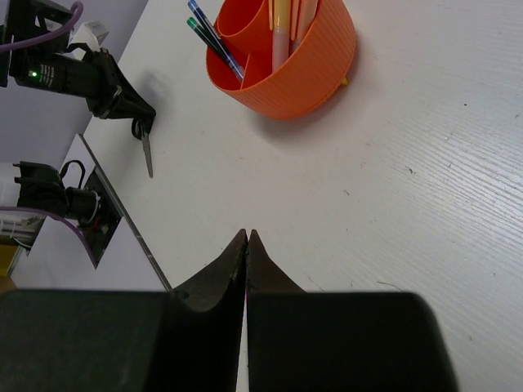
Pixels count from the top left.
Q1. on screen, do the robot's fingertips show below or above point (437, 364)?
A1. The robot's fingertips appear above point (437, 364) in the picture.

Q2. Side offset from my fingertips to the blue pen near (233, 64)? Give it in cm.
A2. 2.6cm left, approximately.

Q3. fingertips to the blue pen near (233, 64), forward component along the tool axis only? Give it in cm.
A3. Approximately 25.3cm.

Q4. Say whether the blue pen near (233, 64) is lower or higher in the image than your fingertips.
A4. In the image, the blue pen near (233, 64) appears higher than the fingertips.

